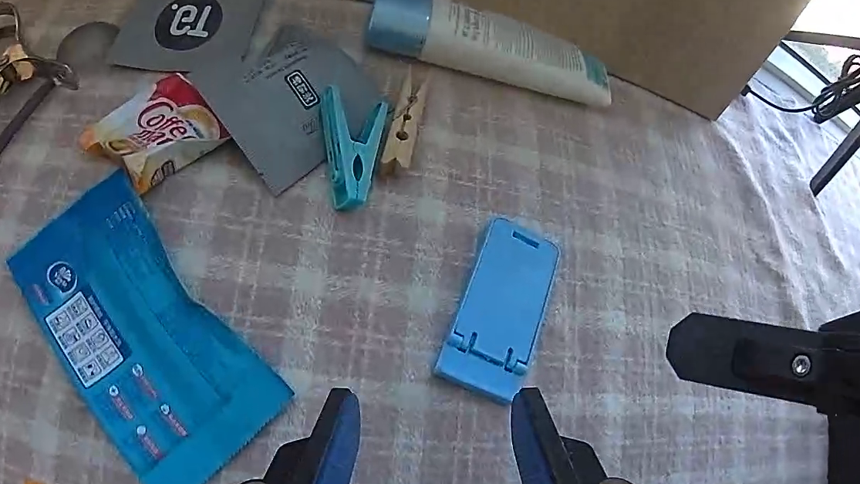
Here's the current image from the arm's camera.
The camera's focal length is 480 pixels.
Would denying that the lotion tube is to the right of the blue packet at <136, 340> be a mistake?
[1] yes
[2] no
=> [1] yes
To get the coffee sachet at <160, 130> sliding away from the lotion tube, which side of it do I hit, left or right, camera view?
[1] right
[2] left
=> [1] right
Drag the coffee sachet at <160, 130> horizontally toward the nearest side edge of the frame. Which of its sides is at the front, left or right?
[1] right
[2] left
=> [2] left
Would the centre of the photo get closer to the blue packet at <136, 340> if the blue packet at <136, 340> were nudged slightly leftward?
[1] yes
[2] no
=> [2] no
